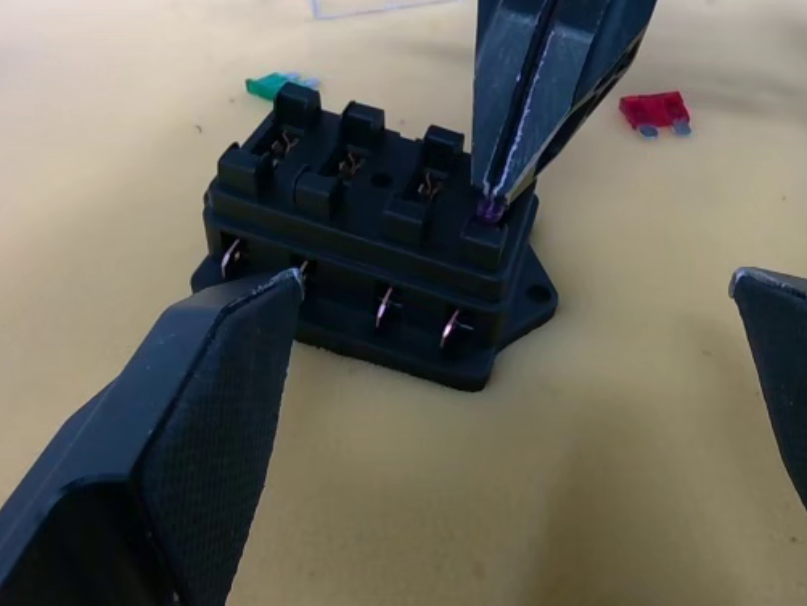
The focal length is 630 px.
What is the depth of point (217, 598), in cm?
7.0
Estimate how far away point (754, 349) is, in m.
0.096
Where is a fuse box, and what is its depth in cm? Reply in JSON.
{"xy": [375, 232], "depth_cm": 12.6}
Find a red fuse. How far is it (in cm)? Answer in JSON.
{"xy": [656, 110], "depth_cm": 20.3}
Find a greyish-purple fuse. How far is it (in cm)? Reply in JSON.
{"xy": [494, 201], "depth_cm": 11.8}
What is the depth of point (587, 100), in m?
0.107
